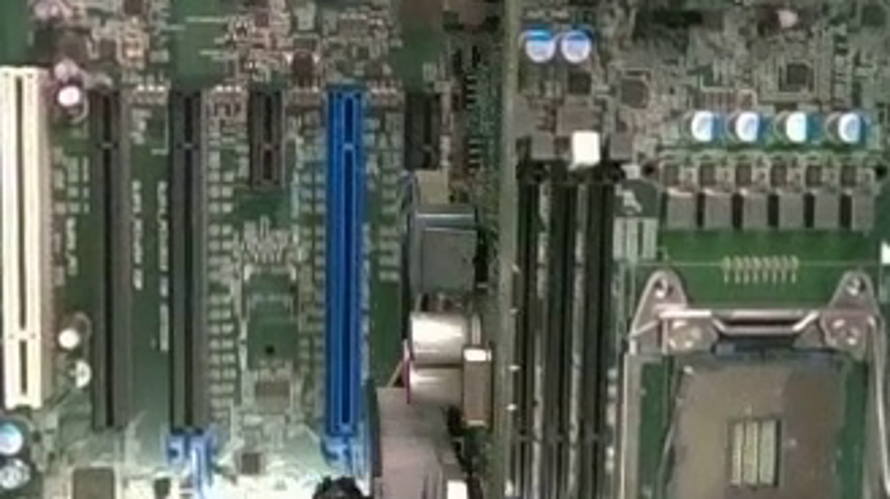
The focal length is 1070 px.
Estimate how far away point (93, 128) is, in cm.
27.1
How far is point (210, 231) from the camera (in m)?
0.28
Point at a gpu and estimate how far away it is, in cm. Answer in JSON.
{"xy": [424, 473], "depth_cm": 13.6}
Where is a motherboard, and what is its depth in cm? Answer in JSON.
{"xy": [237, 52], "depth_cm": 28.0}
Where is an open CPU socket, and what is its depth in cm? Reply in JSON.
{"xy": [752, 443], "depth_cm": 29.9}
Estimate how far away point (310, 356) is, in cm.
28.8
